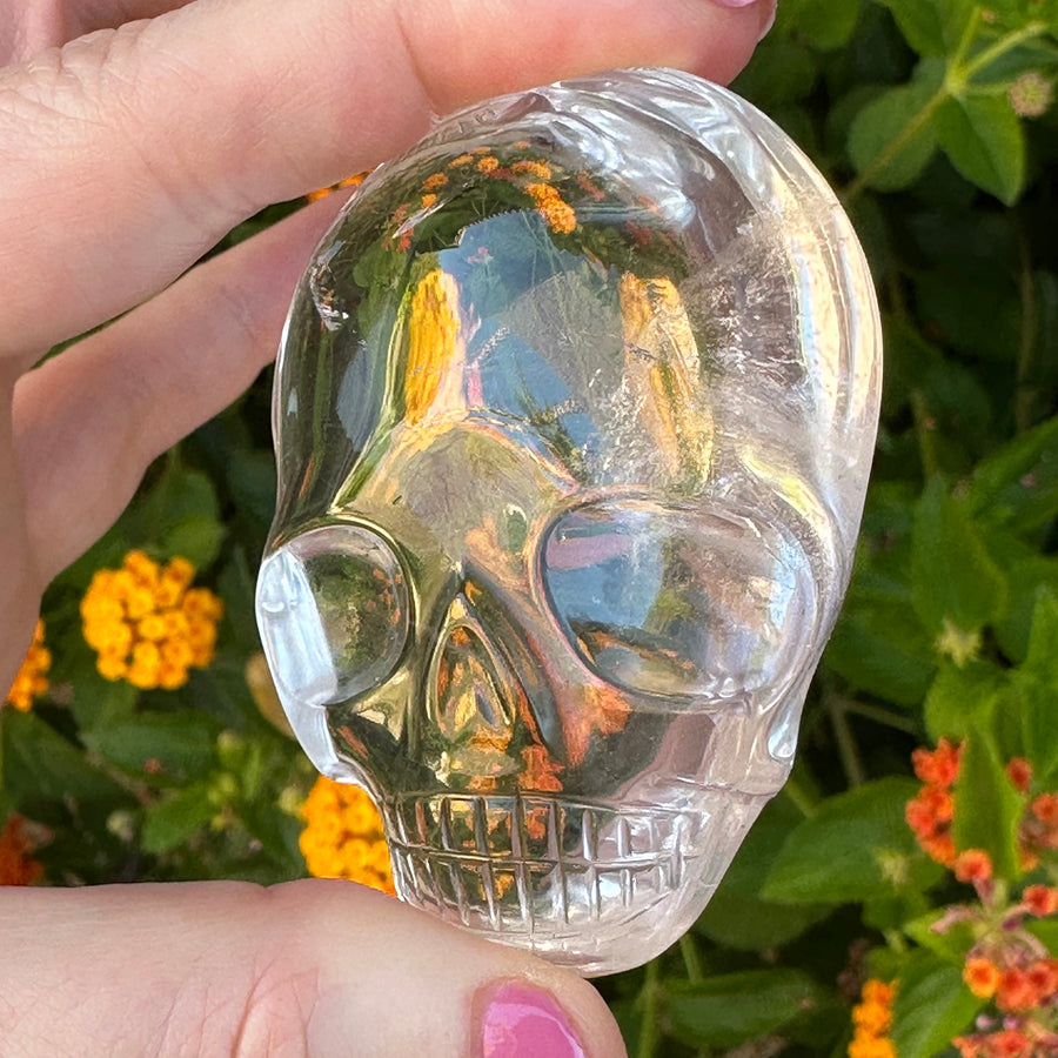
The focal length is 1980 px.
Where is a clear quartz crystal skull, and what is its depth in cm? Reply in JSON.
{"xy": [574, 501], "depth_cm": 13.6}
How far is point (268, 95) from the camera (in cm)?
16.5
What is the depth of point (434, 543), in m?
0.138
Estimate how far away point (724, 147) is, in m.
0.149
